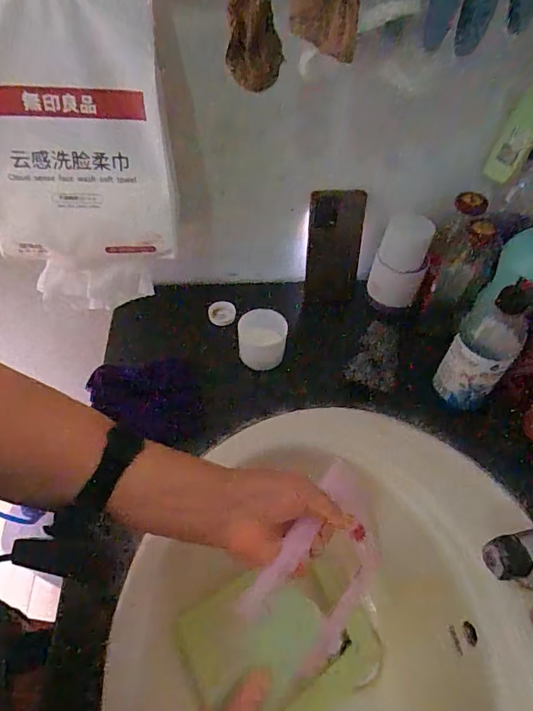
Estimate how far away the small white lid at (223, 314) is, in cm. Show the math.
Edges: (207, 314), (236, 314)
Physical span across the line of sight ≈ 4.2 cm
Span in the image = 236 − 207 = 29 px
Focal length ≈ 450 px
Depth = focal length × physical span / span in the image = 450 × 4.2 / 29 = 65.2 cm
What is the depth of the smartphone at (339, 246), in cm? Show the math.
Edges: (338, 190), (331, 303)
Physical span across the line of sight ≈ 16.9 cm
Span in the image = √((338 − 331)² + (303 − 190)²) = 113 px
Depth = focal length × physical span / span in the image = 450 × 16.9 / 113 = 67.3 cm
